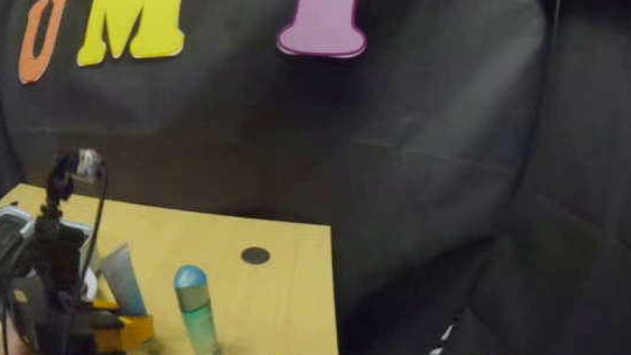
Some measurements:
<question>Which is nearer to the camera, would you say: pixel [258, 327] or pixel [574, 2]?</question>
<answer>pixel [258, 327]</answer>
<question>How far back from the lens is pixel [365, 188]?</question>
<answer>~84.0 centimetres</answer>
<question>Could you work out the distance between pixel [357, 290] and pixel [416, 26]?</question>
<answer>~72.4 centimetres</answer>
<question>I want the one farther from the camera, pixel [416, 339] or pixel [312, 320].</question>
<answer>pixel [416, 339]</answer>
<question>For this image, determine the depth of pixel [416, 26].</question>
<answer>~71.0 centimetres</answer>
